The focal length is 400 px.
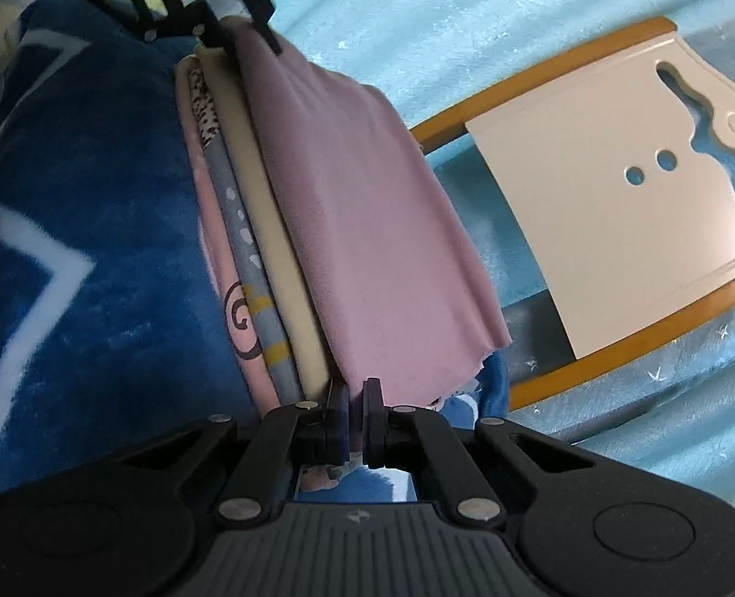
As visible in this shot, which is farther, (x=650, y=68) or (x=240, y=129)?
(x=650, y=68)

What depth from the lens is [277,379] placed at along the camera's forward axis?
16.4cm

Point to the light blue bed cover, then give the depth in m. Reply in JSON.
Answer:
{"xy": [471, 14], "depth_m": 0.611}

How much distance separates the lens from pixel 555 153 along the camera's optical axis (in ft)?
2.174

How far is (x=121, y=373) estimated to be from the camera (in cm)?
13.2

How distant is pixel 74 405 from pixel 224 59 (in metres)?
0.206

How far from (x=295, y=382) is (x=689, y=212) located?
2.668 feet

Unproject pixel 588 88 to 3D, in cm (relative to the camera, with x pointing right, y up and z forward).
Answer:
(43.5, 40.9, 61.5)

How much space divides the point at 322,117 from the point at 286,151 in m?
0.062

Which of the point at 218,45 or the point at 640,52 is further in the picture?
the point at 640,52

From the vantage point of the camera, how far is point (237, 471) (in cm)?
6.5

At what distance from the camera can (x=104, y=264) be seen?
13.9 cm

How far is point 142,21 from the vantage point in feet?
0.542

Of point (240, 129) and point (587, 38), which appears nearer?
point (240, 129)

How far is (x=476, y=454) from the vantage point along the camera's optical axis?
0.084m

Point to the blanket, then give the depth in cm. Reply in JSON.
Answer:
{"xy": [94, 204], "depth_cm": 14.2}

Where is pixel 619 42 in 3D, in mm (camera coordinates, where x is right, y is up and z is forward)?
(520, 524, 570)

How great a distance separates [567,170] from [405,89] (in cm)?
35.7

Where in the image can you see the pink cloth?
(364, 204)

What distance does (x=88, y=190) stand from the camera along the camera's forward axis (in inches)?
5.55
